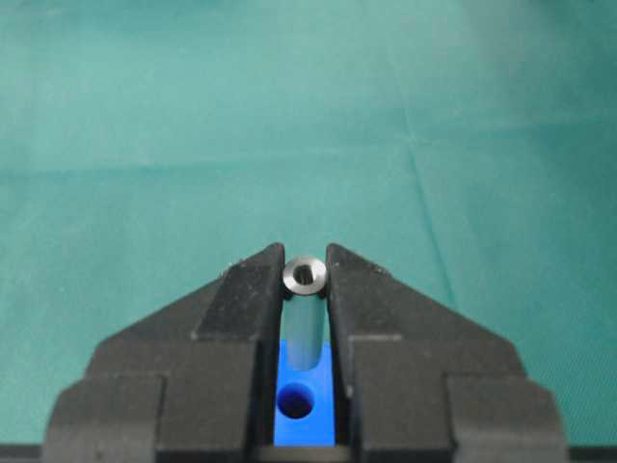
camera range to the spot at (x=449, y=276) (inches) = 12.0
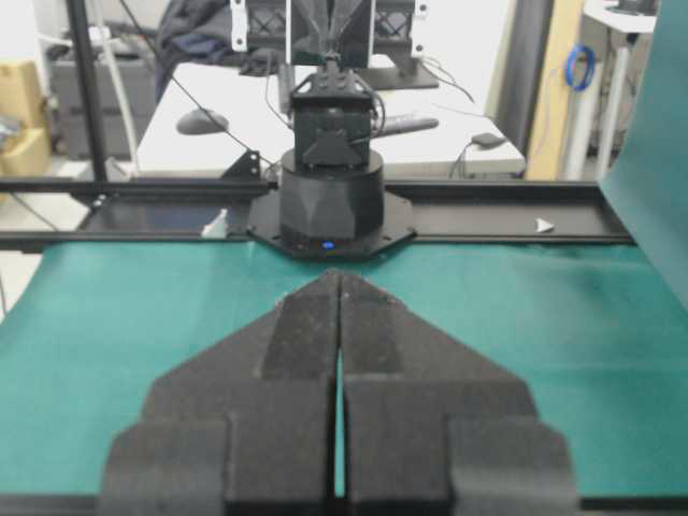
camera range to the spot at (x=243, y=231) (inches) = 32.4
